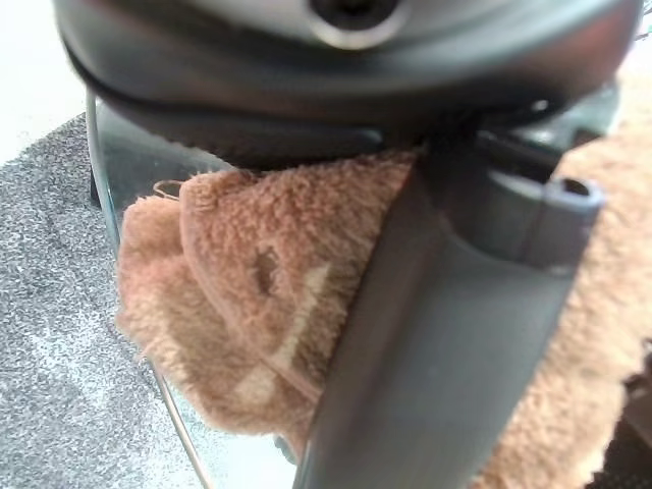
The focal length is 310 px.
**Question:** Distance of the surface at [102, 39] from the lens? Give it in inches.
**Answer:** 2

**Question:** Say the depth of the surface at [22, 345]. Give it in inches.
**Answer:** 16

**Question:** Distance, the surface at [239, 251] to the surface at [51, 269]? Give it in inches.
**Answer:** 21

**Question:** Check whether the distance from the camera to the surface at [21, 271] exceeds 7 inches. Yes or no?
**Answer:** Yes

